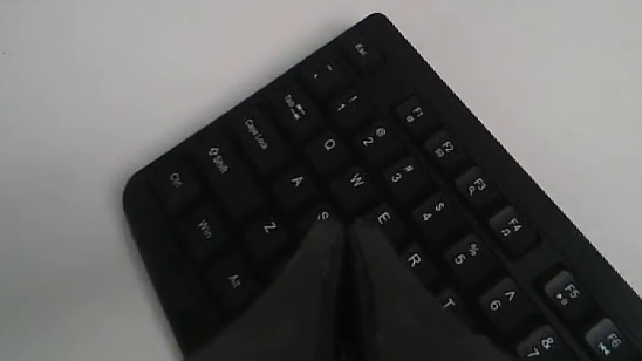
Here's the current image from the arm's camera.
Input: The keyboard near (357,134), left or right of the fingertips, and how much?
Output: right by 0.8 centimeters
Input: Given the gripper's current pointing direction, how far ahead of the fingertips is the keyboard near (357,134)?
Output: approx. 11.9 centimeters
